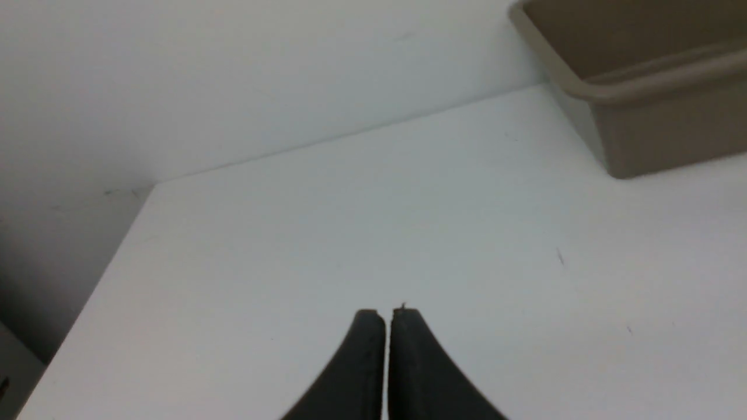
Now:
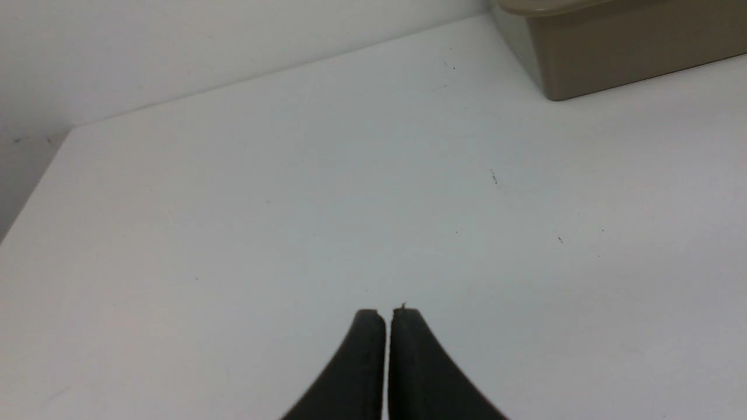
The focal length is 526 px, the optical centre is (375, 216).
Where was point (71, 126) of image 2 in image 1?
[155, 181]
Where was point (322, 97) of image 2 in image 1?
[387, 164]
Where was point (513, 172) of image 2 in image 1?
[576, 250]
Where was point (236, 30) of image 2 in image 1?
[310, 100]
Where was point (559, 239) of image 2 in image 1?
[624, 323]
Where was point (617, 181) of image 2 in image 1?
[684, 266]
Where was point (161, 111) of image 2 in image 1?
[237, 170]
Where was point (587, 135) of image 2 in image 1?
[652, 215]
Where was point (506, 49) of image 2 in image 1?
[569, 123]
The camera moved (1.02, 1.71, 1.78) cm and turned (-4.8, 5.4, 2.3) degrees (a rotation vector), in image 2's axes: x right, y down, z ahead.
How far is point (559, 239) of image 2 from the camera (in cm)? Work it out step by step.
In image 1: (624, 323)
Lens distortion: small
Without the rotation = (624, 323) rotated by (4.8, -5.4, -2.3) degrees = (566, 266)
Disparity in y = 266 − 239 = 27 px
Pixels from centre = 266 − 216 = 50 px
Depth = (focal length × move down − pixels from centre × move ahead) ÷ disparity = (526 × 1.71 − 50 × 1.78) ÷ 27 = (899.46 − 89) ÷ 27 = 810.46 ÷ 27 = 30.0 cm
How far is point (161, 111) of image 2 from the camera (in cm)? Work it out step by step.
In image 1: (237, 170)
Lens distortion: small
Without the rotation = (237, 170) rotated by (4.8, -5.4, -2.3) degrees = (178, 130)
Disparity in y = 130 − 111 = 19 px
Pixels from centre = 130 − 216 = -86 px
Depth = (focal length × move down − pixels from centre × move ahead) ÷ disparity = (526 × 1.71 − (-86) × 1.78) ÷ 19 = (899.46 − (-153.08)) ÷ 19 = 1052.54 ÷ 19 = 55.4 cm
